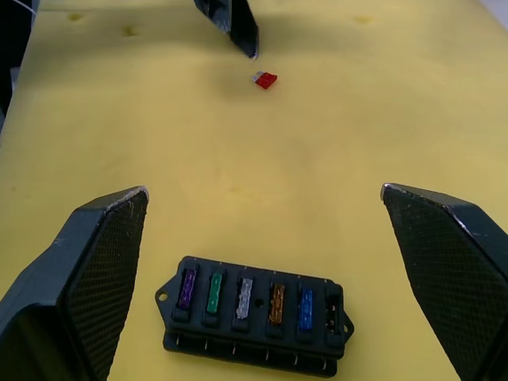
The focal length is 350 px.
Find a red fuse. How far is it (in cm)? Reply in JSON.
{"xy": [263, 79], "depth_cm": 32.0}
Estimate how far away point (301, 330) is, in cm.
17.5
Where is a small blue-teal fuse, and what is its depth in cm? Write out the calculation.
Position in the image: (306, 303)
Edges: (305, 289), (305, 330)
Apparent span = 330 - 289 = 41 px
Physical span ≈ 2.1 cm
Depth = focal length × physical span / apparent span = 350 × 2.1 / 41 = 17.9 cm
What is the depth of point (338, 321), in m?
0.181
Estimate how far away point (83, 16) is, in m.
0.366
